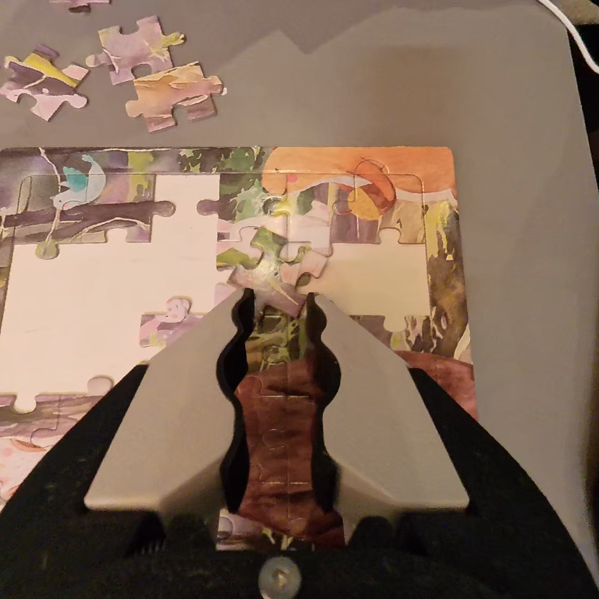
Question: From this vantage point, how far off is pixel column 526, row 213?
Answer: approximately 6.9 in

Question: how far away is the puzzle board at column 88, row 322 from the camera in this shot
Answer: approximately 6.1 in

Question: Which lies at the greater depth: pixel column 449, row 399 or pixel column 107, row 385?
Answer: pixel column 107, row 385

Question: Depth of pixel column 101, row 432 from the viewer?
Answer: approximately 2.9 in

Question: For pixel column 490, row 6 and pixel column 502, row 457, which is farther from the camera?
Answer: pixel column 490, row 6

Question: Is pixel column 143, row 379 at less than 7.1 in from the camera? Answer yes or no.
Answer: yes

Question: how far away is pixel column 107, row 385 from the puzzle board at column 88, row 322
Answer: approximately 1.2 in

